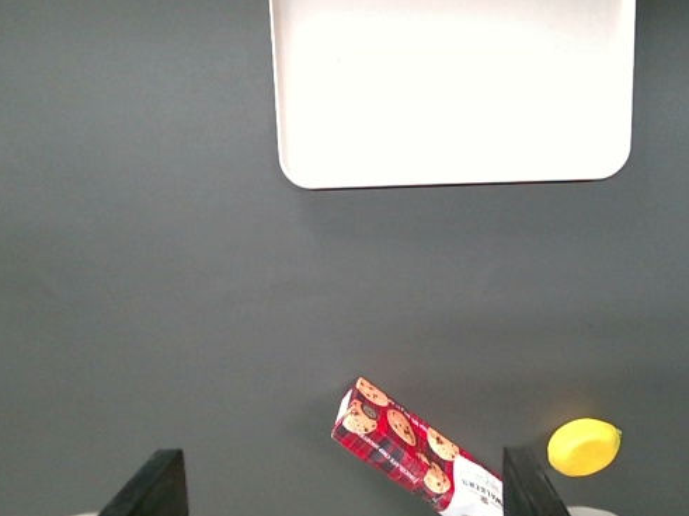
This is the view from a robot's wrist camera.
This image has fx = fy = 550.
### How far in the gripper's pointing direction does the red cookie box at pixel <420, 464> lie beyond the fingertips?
38.4 cm

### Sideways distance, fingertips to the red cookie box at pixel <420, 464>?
5.7 cm right

